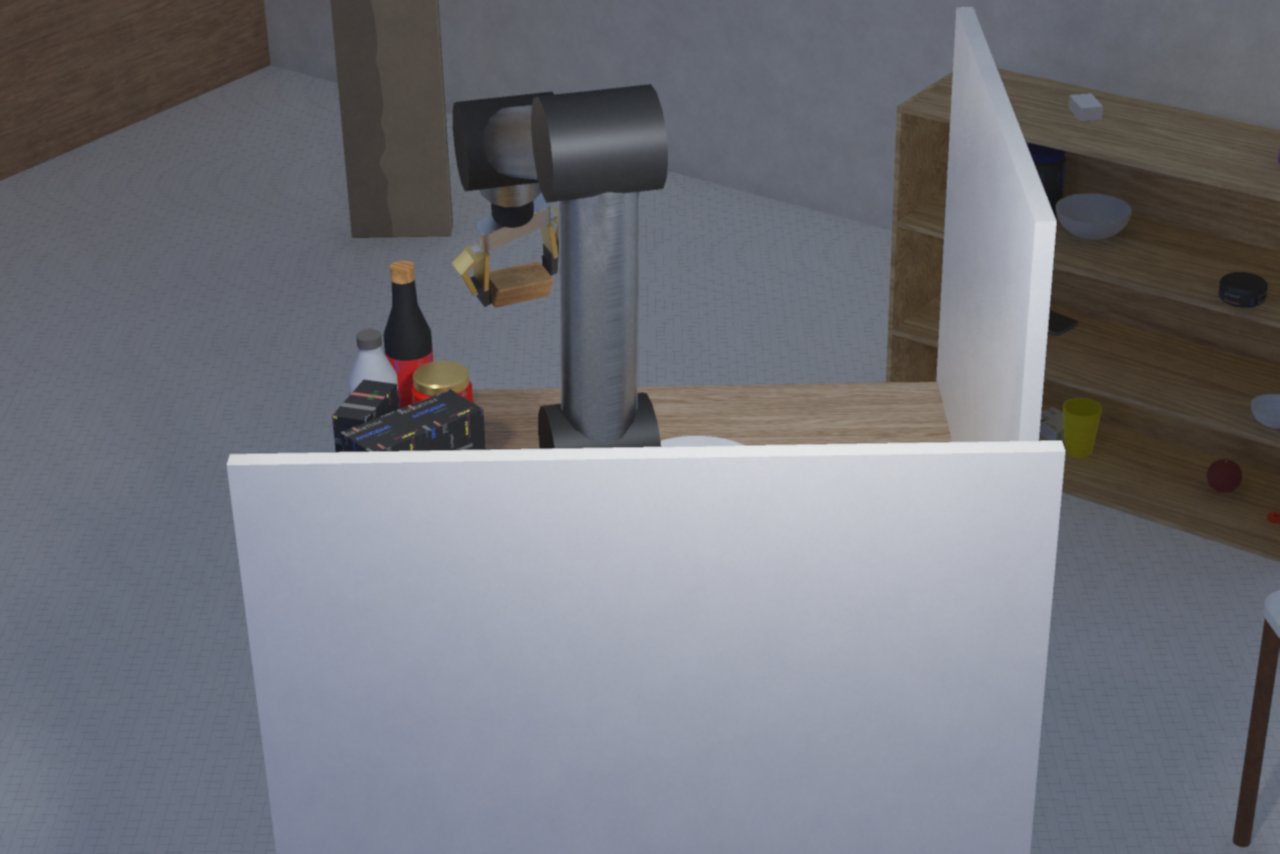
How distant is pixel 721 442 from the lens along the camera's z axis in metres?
2.791

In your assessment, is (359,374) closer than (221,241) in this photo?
Yes

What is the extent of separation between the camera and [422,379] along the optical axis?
107.67 inches

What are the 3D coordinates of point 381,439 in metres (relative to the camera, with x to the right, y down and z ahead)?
(-0.284, 0.014, 2.467)

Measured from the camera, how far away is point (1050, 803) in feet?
11.913

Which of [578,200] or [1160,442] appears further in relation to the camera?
[1160,442]

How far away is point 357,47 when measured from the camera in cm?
531.9

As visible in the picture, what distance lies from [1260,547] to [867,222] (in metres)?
1.634

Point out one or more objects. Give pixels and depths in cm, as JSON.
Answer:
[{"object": "block", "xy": [519, 284], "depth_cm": 283.9}]

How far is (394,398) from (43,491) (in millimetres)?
2177

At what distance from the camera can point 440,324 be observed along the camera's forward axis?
5.151 metres

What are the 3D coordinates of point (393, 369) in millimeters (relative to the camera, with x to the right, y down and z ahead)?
(-298, -69, 2714)

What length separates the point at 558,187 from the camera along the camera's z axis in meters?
2.195

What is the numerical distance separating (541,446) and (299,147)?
12.377ft

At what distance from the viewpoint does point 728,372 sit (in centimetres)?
492.4

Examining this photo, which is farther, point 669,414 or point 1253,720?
point 1253,720

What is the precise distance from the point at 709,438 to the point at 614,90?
2.245ft

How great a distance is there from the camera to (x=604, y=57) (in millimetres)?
5862
